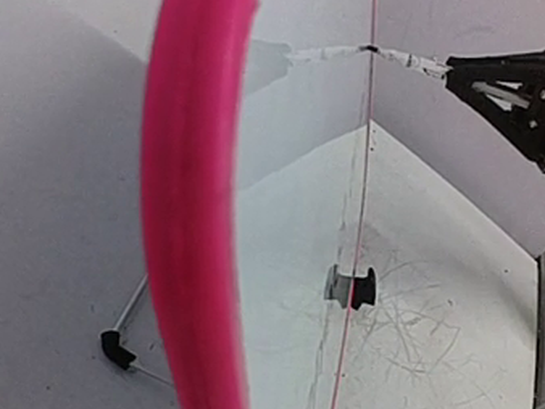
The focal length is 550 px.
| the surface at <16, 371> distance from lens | 272mm. |
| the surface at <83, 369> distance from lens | 294mm. |
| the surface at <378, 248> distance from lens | 521mm. |
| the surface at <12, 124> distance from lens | 396mm. |
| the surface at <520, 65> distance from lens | 331mm. |
